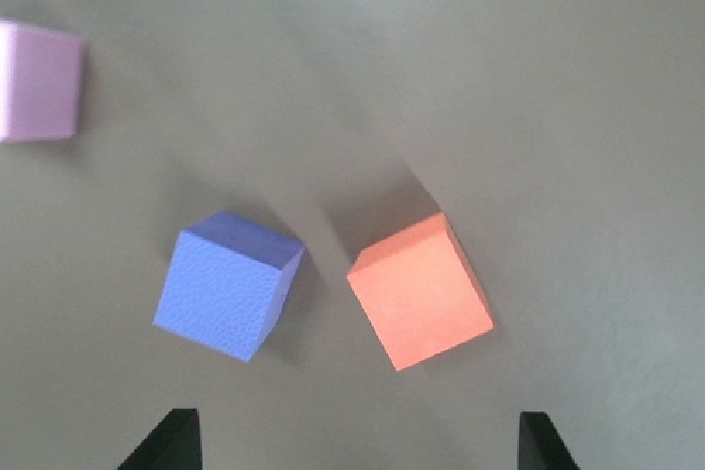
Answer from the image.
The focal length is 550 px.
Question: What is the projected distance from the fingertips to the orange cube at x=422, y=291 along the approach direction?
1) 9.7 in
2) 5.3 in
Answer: 2

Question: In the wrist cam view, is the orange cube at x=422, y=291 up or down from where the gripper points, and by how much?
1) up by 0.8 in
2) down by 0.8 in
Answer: 1

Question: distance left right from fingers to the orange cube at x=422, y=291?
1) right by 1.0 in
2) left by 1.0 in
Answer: 1

